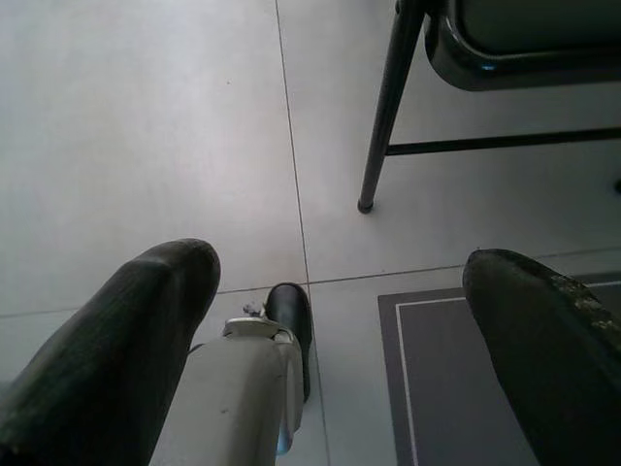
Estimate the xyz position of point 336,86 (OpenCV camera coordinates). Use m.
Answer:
(0.041, -0.230, 0.635)

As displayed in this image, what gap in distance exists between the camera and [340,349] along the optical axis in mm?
625

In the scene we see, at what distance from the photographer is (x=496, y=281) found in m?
0.09

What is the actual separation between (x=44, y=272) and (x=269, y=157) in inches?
16.86

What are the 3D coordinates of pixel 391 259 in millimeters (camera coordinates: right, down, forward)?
(128, 50, 623)

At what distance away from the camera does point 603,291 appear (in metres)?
0.62

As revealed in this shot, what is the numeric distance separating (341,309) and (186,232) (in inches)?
11.10

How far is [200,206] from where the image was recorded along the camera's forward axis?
644 millimetres

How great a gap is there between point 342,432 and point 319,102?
53.3 cm

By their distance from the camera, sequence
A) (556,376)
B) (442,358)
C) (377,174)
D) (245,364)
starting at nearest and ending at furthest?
(556,376)
(245,364)
(377,174)
(442,358)

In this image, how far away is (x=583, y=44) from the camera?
247 millimetres

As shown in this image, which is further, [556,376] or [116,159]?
[116,159]

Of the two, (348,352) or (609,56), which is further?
(348,352)

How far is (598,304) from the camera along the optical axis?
67 mm

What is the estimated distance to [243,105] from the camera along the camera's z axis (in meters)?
0.65

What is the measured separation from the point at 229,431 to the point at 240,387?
0.03 metres

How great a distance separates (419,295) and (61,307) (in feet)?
1.95

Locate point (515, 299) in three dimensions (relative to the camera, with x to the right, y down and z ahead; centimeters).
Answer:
(4.2, 1.5, 8.0)

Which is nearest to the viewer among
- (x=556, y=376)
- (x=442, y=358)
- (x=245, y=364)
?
(x=556, y=376)

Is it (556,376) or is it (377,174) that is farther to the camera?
(377,174)

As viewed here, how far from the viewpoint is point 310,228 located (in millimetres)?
633

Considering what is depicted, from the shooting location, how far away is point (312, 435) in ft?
2.05

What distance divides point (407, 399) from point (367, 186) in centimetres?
34.0
